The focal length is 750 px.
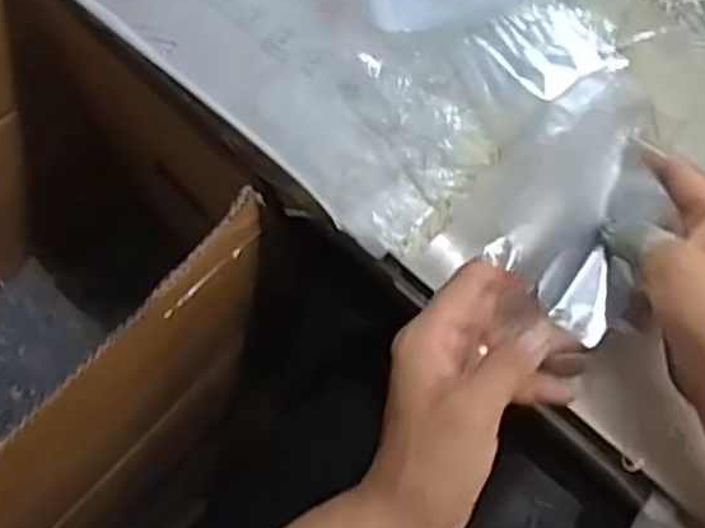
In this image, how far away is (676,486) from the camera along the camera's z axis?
401 mm

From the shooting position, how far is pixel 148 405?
54.9 cm

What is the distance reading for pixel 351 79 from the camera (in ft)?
1.60

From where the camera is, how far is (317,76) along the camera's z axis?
492mm

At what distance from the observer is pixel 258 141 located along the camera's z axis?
1.571ft

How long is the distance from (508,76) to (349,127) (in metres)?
0.11

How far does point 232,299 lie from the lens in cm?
54.5

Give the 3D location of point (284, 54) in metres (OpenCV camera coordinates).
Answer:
(-0.047, -0.147, 0.499)

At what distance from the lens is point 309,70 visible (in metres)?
0.49

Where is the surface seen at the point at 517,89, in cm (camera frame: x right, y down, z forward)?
(10.9, -11.7, 48.5)

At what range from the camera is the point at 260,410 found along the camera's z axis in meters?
0.85

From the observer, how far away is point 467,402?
0.35 m

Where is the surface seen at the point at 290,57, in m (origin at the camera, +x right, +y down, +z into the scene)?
(-0.042, -0.143, 0.497)
